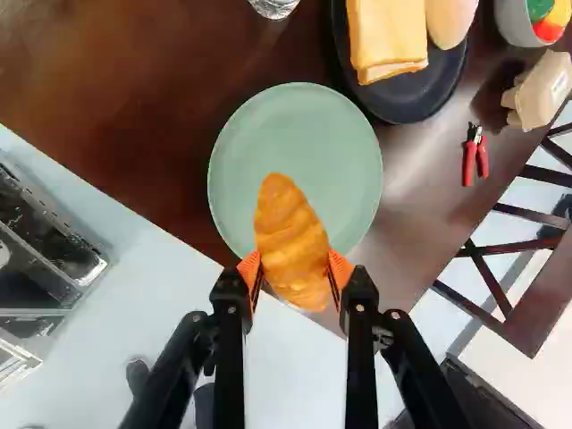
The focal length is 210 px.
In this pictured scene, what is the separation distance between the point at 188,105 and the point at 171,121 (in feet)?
0.081

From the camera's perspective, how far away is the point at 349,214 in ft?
1.124

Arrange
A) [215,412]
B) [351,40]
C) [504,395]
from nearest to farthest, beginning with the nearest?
[215,412]
[351,40]
[504,395]

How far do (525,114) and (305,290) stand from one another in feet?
1.820

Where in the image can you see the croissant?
(290,224)

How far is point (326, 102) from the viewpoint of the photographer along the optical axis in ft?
0.896

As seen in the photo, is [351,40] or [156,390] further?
[351,40]

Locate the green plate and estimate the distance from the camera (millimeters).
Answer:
(334, 151), 304 millimeters

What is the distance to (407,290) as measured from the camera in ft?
1.505

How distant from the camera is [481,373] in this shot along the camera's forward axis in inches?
80.56

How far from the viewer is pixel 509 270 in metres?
2.255

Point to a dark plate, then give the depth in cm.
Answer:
[409, 108], 33.0 cm

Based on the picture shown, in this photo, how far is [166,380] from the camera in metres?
0.089

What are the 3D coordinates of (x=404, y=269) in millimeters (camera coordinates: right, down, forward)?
(225, 97, 440)

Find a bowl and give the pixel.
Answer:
(517,21)

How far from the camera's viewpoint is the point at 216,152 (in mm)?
240

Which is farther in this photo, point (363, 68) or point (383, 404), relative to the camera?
point (383, 404)

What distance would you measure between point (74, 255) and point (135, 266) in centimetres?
21.0

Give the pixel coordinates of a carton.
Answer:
[540, 89]

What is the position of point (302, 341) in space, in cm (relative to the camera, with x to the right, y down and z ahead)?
(4.9, 80.6, 143.2)

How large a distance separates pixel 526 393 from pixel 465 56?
2.860 m

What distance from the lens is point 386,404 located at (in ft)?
6.690
